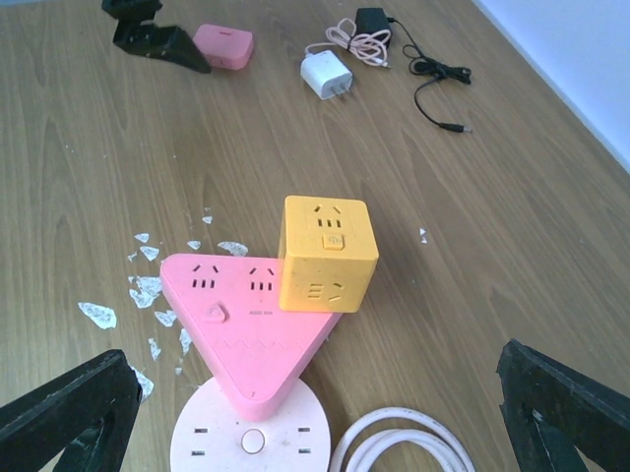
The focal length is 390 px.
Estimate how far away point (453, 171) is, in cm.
40.4
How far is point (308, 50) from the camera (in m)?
0.472
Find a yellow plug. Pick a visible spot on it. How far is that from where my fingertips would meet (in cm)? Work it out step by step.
Where the fingertips would meet: at (318, 369), depth: about 9.6 cm
Yellow plug: at (329, 251), depth: about 24.0 cm
Ahead = object depth - fingertip depth = 24.0 - 9.6 = 14.4 cm
Right of the fingertips: about 0.7 cm
Down from the fingertips: about -2.4 cm
Total distance = sqrt(ahead^2 + right^2 + down^2) = sqrt(14.4^2 + 0.7^2 + (-2.4)^2) = 14.6 cm
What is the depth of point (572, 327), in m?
0.333
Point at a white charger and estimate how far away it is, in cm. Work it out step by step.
Location: (325, 73)
Opposite edges: (308, 54), (342, 93)
Apparent size = sqrt((342 - 308)^2 + (93 - 54)^2) = 52 px
Real size: about 5.7 cm
Distance from the camera = focal length * real size / apparent size = 390 * 5.7 / 52 = 42.8 cm
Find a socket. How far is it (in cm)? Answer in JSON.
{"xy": [257, 346], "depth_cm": 25.1}
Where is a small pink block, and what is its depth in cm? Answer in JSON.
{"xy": [226, 48], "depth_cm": 44.0}
